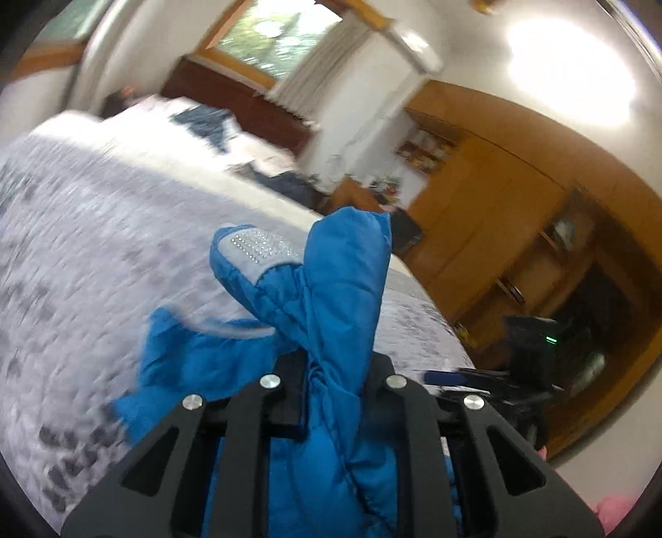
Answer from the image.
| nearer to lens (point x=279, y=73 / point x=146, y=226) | Point x=146, y=226 |
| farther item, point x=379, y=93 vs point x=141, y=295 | Point x=379, y=93 |
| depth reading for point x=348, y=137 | 2.9 m |
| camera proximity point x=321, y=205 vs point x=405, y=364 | Point x=405, y=364 |
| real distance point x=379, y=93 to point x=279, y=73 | 1.3 m |
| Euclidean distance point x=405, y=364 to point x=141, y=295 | 0.5 m |
